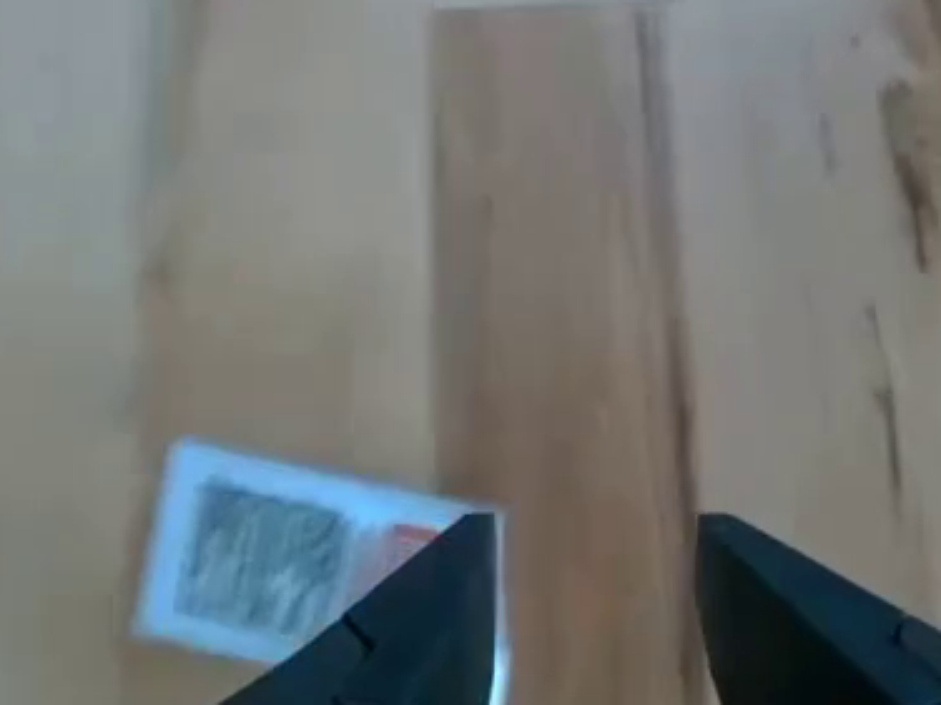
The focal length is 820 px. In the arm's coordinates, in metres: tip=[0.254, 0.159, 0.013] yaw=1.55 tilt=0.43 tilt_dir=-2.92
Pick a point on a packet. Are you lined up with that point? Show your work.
Packet: at (277, 555)
Where the gripper would land: (604, 525)
Offset right in the picture ≈ -0.059 m
Offset up in the picture ≈ -0.005 m
Picture right, in the arm's axes = (cos(yaw), sin(yaw)) = (cos(1.55), sin(1.55)) = (0.021, 1.000)
Picture up, in the arm's axes = (-sin(yaw), cos(yaw)) = (-1.000, 0.021)
Move = offset right × picture right + offset up × picture up = -0.059 × (0.021, 1.000) + (-0.005) × (-1.000, 0.021) = (0.004, -0.059) m
Goal = tip + move = (0.254, 0.159) + (0.004, -0.059) = (0.258, 0.100) m
Length of the move = √(0.004² + (-0.059)²) = 0.059 m
Lined up (within 0.02 m)? 0.059 ≥ 0.02, so no
